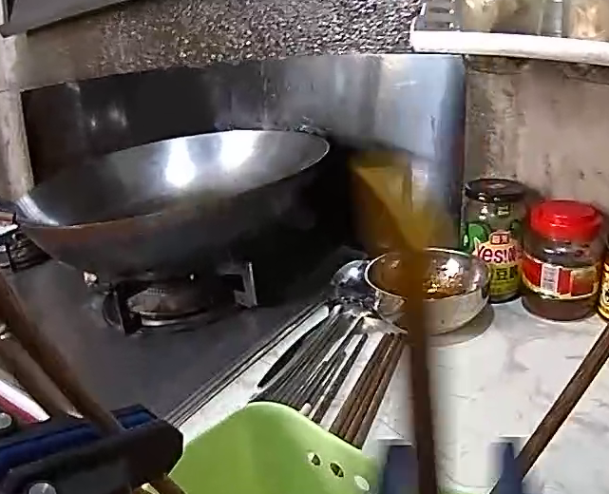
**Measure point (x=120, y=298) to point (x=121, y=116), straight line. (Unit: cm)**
47.5 centimetres

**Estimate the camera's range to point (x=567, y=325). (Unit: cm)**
55.0 centimetres

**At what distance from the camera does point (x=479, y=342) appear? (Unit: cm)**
53.9 centimetres

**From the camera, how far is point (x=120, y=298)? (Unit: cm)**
56.9 centimetres

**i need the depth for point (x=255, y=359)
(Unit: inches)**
21.7 inches

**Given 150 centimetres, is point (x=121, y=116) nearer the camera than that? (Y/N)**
Y

